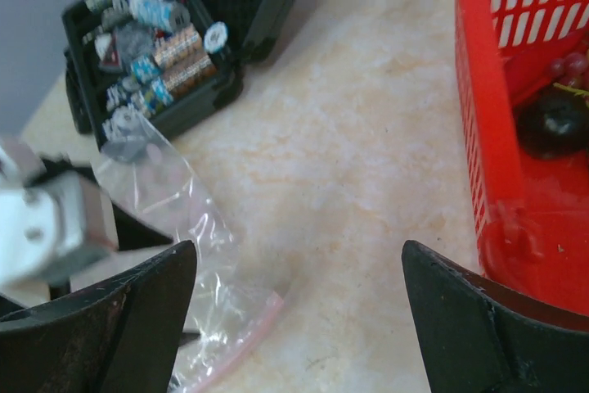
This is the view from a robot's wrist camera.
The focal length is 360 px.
How far off is the red basket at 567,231 from the hand's fingertips (cm)?

30.6

How much lateral travel brings the tool tip in line with the black case at 254,18 (cm)?

5.8 to the left

Compute the distance along the gripper's forward axis from the finger tips to the black case at 254,18. Give it in cm.

33.6

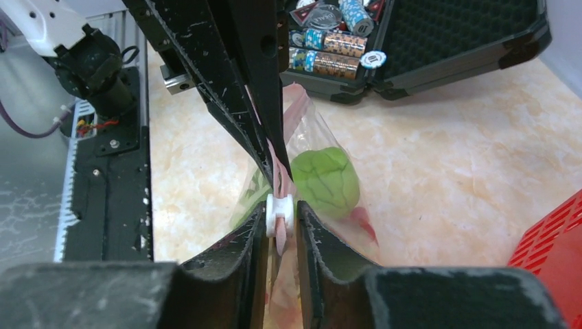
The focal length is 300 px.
How far off is the knobbly green fruit at 332,185 from the hand's fingertips (cm)?

5.3

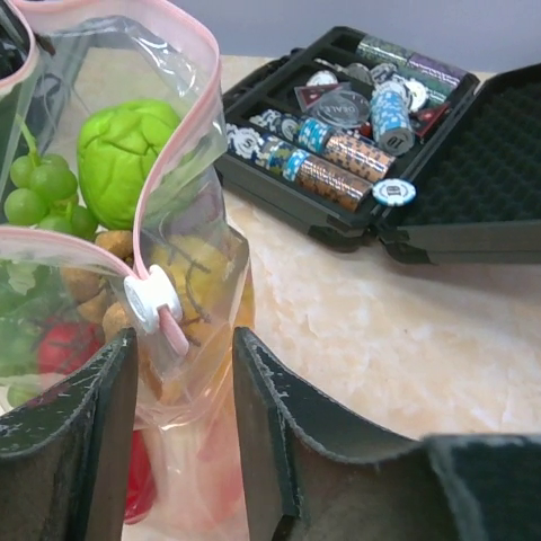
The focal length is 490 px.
How far off is the green fruit at 126,132 from the hand's fingertips (cm)?

11.8

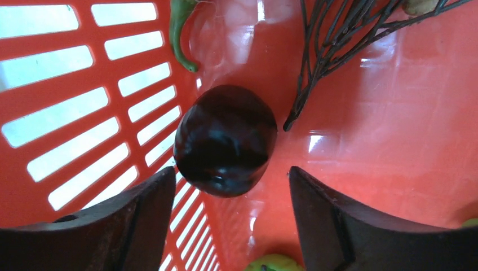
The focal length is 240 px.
How far off is the dark branching sprig from the hand's fingertips (cm)?

10.2

